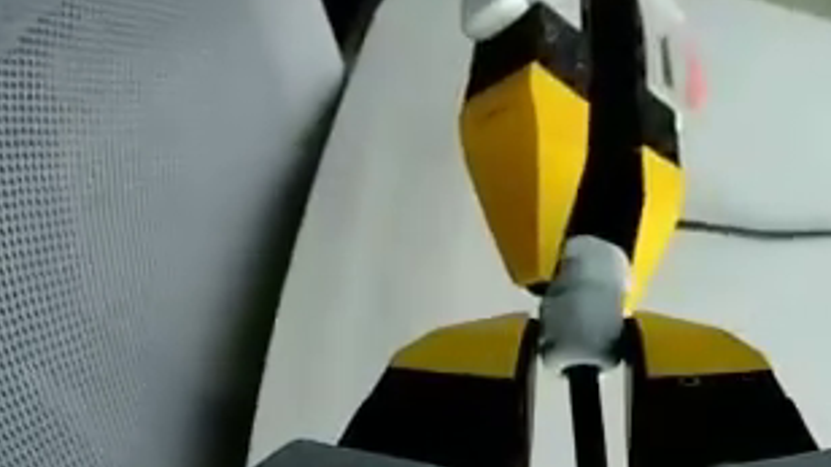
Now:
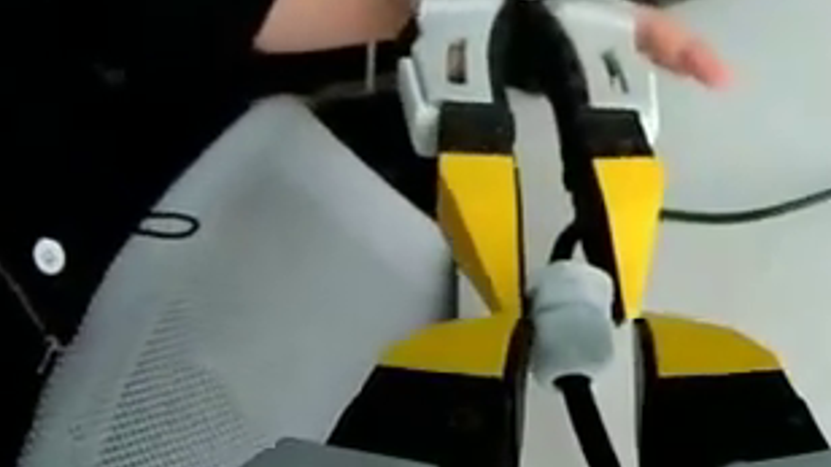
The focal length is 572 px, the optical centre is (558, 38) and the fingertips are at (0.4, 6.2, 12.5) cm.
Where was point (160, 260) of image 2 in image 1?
out of view
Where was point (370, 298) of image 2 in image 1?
[244, 94]
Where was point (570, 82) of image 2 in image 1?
[635, 51]
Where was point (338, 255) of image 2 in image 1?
[235, 35]
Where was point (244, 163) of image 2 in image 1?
out of view
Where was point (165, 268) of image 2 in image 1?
out of view
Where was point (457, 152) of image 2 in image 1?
[547, 72]
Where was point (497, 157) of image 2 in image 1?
[576, 98]
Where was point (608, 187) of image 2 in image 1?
[648, 181]
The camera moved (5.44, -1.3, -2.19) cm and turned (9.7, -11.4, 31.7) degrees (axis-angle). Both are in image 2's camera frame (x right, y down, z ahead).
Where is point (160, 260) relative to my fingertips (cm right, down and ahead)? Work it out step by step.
Same point in image 1: out of view, so can't triangulate
Estimated depth ~ 21.8 cm
Right of the camera ~ -19.8 cm
Down from the camera ~ 11.1 cm
From the fingertips = (right, down, depth) - fingertips = (-19.8, 11.1, 21.8) - (0.4, 6.2, 12.5) = (-20.2, 4.9, 9.3) cm
Would closing now pinch that exact spot? no
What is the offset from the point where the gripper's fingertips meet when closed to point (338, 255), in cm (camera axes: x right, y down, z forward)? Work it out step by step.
Same point in image 1: (235, 35)
Lens distortion: large, but it has little effect on this depth
Without the rotation = (235, 35) rotated by (-9.7, 11.4, -31.7) degrees = (427, 258)
Parallax in x = 427 - 338 = 89 px
Pixels from centre = 427 - 558 = -131 px
Depth = (focal length * move right - pixels from centre * move ahead) / parallax = (572 * 5.44 - (-131) * (-2.19)) / 89 = (3111.68 - 286.89) / 89 = 2824.79 / 89 = 31.7 cm
Right of the camera ~ -13.6 cm
Down from the camera ~ 13.4 cm
From the fingertips = (right, down, depth) - fingertips = (-13.6, 13.4, 31.7) - (0.4, 6.2, 12.5) = (-14.0, 7.2, 19.2) cm
Would closing now pinch that exact spot? no
